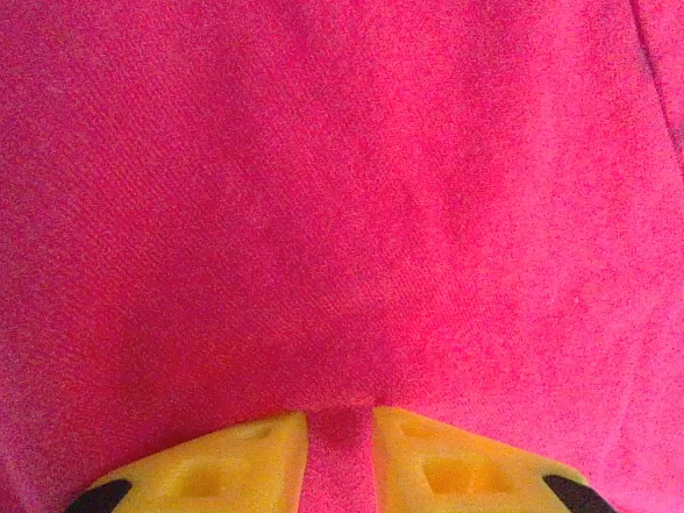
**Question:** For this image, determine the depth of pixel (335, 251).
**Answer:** About 0.080 metres.

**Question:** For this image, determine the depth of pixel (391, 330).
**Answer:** About 0.088 metres.

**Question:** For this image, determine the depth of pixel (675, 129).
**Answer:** About 0.106 metres.

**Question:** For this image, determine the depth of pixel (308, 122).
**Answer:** About 0.074 metres.

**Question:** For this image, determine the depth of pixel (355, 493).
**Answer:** About 0.098 metres.

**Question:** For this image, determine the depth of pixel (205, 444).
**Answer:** About 0.072 metres.

